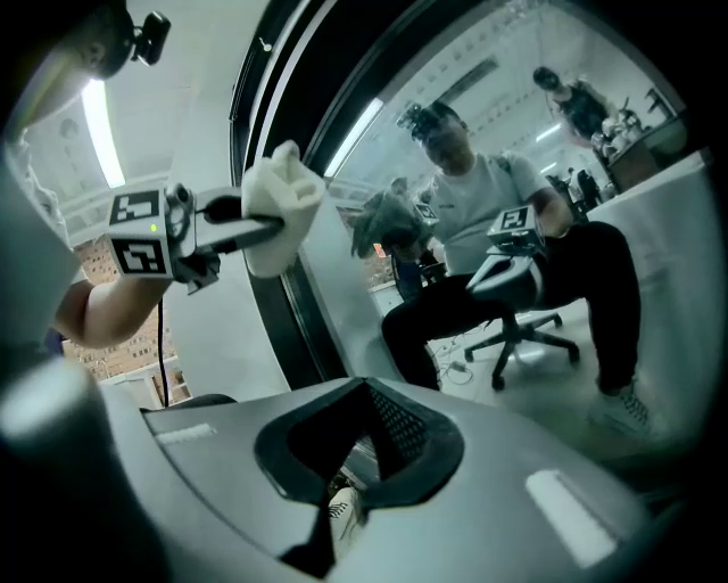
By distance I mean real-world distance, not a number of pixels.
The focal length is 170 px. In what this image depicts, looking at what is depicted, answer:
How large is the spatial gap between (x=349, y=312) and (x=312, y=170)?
0.50 m

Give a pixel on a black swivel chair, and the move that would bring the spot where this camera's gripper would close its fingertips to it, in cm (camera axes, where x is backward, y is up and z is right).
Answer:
(524,328), offset (-56.8, -13.4, 80.1)

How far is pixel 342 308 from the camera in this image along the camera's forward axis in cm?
65.8

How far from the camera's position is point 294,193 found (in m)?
0.16

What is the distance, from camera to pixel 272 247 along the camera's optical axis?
0.22 m

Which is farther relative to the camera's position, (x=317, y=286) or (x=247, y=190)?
(x=317, y=286)

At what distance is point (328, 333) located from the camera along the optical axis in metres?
0.58

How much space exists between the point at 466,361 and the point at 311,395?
1131 mm

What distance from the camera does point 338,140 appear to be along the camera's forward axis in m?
0.28

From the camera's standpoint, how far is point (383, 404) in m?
0.08

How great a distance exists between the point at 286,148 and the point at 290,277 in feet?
1.50

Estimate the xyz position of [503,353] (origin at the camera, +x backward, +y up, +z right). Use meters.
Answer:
(-0.671, -0.298, 0.653)

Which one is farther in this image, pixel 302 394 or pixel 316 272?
pixel 316 272

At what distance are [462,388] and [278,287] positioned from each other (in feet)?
3.10

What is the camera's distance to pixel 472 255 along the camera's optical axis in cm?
51.1

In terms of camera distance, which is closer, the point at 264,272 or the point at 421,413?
the point at 421,413

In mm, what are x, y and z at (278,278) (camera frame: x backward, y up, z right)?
(-527, 42, -288)

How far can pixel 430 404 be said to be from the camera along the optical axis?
6.9 cm
